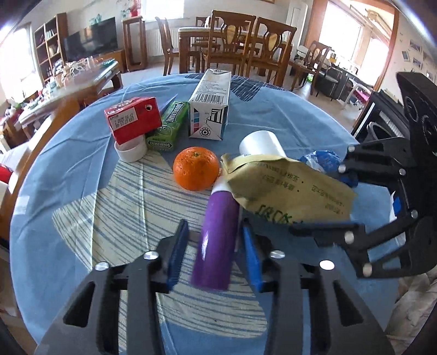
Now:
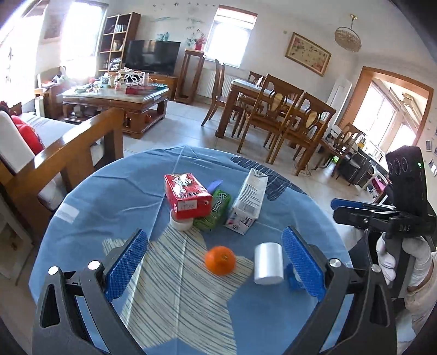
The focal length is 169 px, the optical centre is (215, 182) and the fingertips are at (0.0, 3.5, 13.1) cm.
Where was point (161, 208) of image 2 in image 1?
[109, 148]
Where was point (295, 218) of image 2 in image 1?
[284, 112]
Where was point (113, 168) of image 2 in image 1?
[58, 136]
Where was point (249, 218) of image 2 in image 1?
[216, 110]
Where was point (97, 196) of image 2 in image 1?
[44, 171]
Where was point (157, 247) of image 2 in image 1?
[108, 193]
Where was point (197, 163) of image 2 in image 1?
[146, 92]
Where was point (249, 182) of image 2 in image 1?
[206, 78]
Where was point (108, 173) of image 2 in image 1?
[53, 143]
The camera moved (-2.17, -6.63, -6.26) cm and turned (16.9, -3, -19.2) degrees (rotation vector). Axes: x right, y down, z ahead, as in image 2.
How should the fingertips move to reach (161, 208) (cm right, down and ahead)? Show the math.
Match in image 1: (109, 148)
Lens distortion: too large to triangulate
Estimated depth ≈ 24.3 cm
Right of the camera ≈ -8.0 cm
Down from the camera ≈ 4.0 cm
Offset = (right, down, depth) − fingertips = (-8.0, 4.0, 24.3) − (0.0, 3.5, 13.1) = (-8.0, 0.5, 11.2) cm
Would closing now pinch that exact spot? no
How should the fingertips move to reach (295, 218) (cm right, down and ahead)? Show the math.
Match in image 1: (284, 112)
Lens distortion: too large to triangulate
Estimated depth ≈ 30.0 cm
Right of the camera ≈ 15.8 cm
Down from the camera ≈ 7.1 cm
Offset = (right, down, depth) − fingertips = (15.8, 7.1, 30.0) − (0.0, 3.5, 13.1) = (15.8, 3.6, 16.9) cm
Would closing now pinch that exact spot? no
